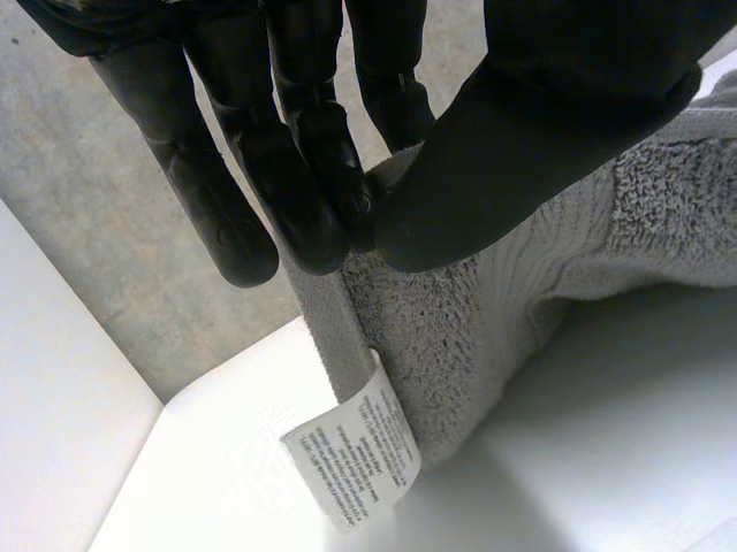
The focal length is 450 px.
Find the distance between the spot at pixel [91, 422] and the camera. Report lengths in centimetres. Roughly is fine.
Approx. 47 cm.
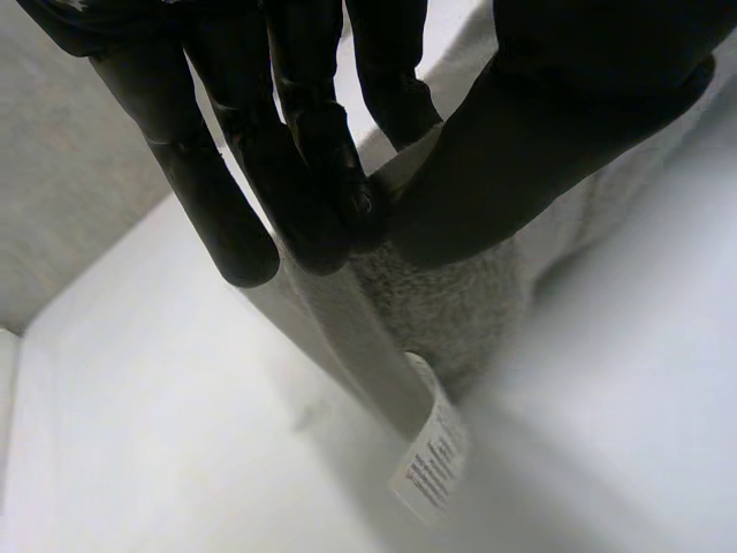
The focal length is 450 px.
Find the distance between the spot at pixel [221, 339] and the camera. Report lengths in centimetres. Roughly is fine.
Approx. 39 cm.
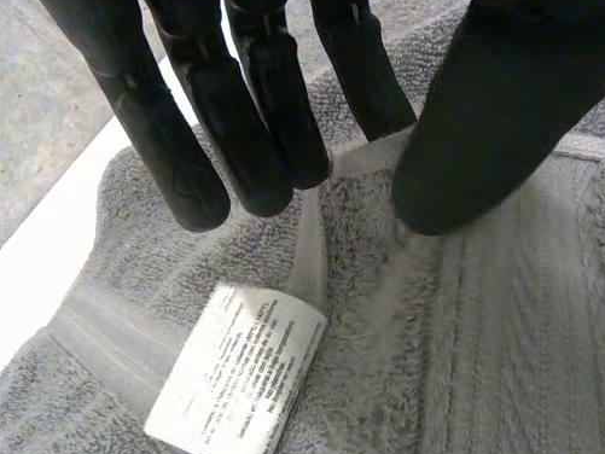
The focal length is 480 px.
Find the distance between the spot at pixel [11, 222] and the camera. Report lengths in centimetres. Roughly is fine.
Approx. 55 cm.
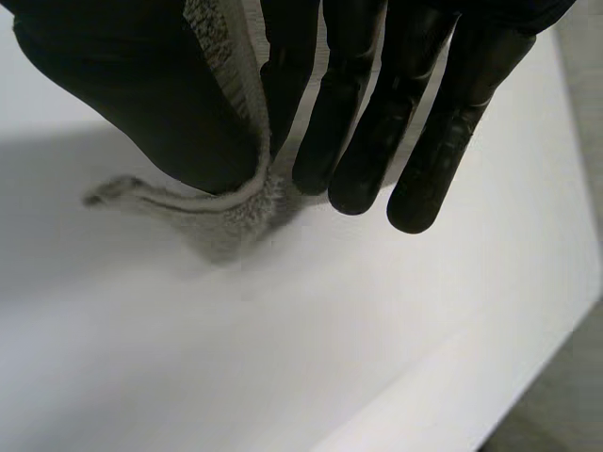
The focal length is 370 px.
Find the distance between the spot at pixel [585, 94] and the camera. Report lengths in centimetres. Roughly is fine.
Approx. 60 cm.
